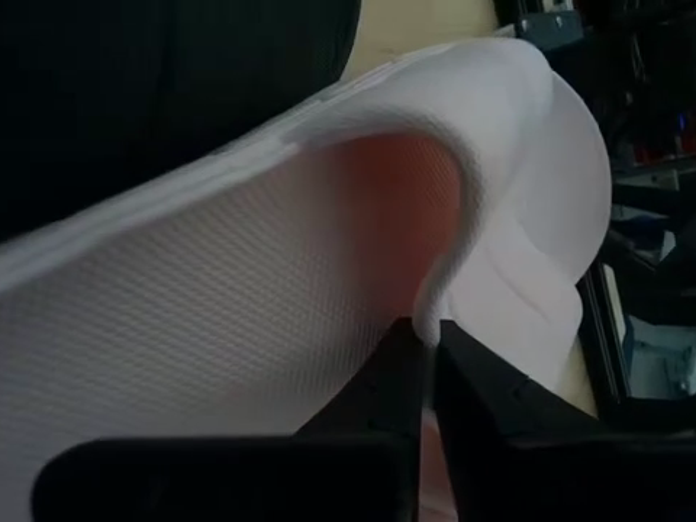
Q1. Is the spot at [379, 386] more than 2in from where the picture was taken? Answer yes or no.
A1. Yes.

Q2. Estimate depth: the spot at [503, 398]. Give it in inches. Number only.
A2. 2.6

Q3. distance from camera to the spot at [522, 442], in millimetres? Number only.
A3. 54

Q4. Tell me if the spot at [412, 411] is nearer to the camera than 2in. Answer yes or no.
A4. No.

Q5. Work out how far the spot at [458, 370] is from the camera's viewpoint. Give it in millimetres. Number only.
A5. 77

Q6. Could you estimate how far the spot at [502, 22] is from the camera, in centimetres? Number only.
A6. 31.3

